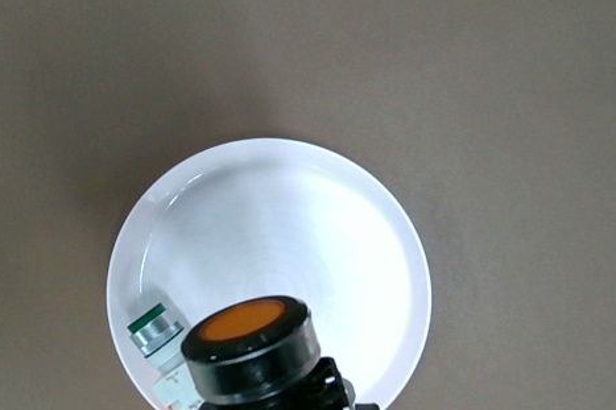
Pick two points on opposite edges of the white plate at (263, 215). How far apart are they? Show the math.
True span ≈ 18.2 cm
Opposite edges: (107, 291), (426, 265)
Span in the image = √((426 - 107)² + (291 - 265)²) = 320 px
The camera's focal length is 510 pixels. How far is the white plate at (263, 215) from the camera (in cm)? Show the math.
Distance = focal length × true span / span in the image = 510 × 18.2 / 320 = 29.0 cm
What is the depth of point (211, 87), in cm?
29.3
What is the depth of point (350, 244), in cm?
30.1
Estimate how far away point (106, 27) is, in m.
0.287
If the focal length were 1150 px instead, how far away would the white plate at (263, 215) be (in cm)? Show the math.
Distance = focal length × true span / span in the image = 1150 × 18.2 / 320 = 65.4 cm
